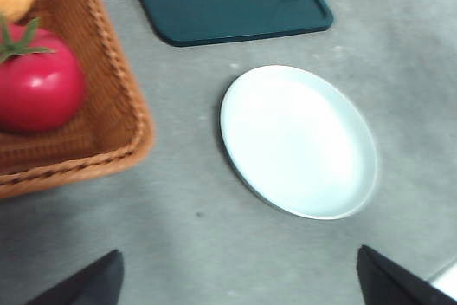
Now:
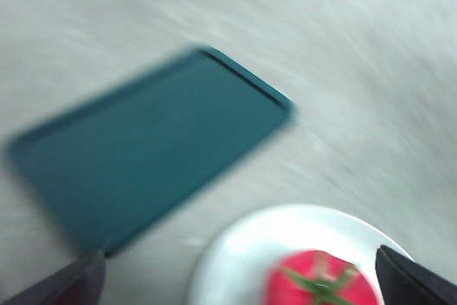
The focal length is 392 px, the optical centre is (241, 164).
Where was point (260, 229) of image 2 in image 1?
[283, 78]
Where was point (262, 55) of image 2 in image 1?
out of view
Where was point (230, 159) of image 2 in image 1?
[277, 30]
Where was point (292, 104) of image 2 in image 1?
[332, 17]
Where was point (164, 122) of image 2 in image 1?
out of view
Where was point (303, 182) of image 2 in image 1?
[319, 68]
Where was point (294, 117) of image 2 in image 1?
[330, 27]
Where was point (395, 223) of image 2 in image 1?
[368, 119]
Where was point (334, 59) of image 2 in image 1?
[373, 4]
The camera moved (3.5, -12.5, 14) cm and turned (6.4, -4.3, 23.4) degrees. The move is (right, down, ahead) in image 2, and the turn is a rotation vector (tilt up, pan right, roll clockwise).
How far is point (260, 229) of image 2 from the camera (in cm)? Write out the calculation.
In image 1: (283, 78)
Lens distortion: small
Corrected for the turn = (283, 78) rotated by (-6.4, 4.3, -23.4) degrees = (283, 106)
Shift in y = 106 - 229 = -123 px
Pixels from centre = 106 - 164 = -58 px
Depth = (focal length · move down - pixels from centre · move ahead) / shift = (392 · (-12.5) - (-58) · 14) / (-123) = (-4900 - (-812)) / (-123) = -4088 / (-123) = 33.2 cm
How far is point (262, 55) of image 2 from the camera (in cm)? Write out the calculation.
In image 1: out of view, so can't triangulate
Depth ≈ 51.2 cm
